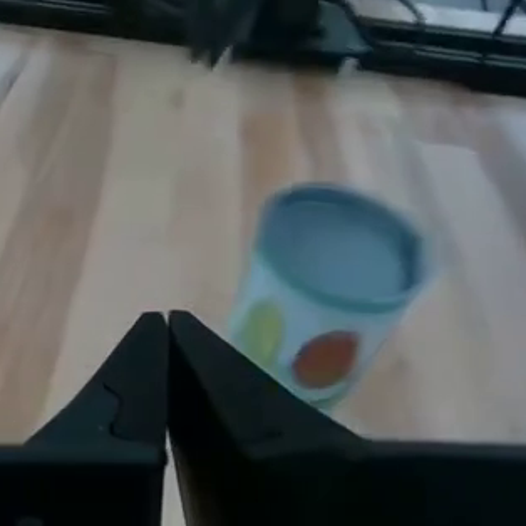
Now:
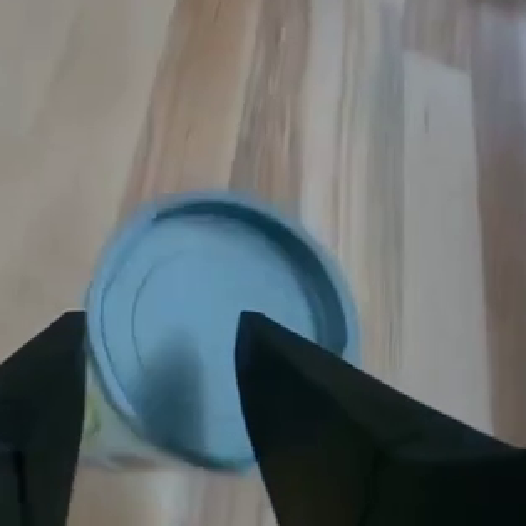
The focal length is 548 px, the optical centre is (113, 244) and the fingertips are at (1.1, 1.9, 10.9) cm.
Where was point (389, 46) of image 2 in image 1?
[401, 140]
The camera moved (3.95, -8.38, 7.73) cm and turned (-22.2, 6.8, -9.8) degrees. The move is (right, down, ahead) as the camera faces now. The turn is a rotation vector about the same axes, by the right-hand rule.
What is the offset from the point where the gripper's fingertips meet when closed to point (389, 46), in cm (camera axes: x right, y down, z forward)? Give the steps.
Same point in image 1: (401, 140)
Lens distortion: small
Without the rotation = (401, 140) rotated by (22.2, -6.8, 9.8) degrees = (389, -41)
Disparity in y = -41 − 46 = -87 px
Pixels from centre = -41 − 244 = -285 px
Depth = (focal length × move down − pixels from centre × move ahead) / disparity = (548 × (-8.38) − (-285) × 7.73) / (-87) = (-4592.24 − (-2203.05)) / (-87) = -2389.19 / (-87) = 27.5 cm
Right of the camera ≈ 14.0 cm
Down from the camera ≈ -10.1 cm
From the fingertips = (right, down, depth) − fingertips = (14.0, -10.1, 27.5) − (1.1, 1.9, 10.9) = (12.9, -12.0, 16.6) cm
Would closing now pinch that exact spot? no
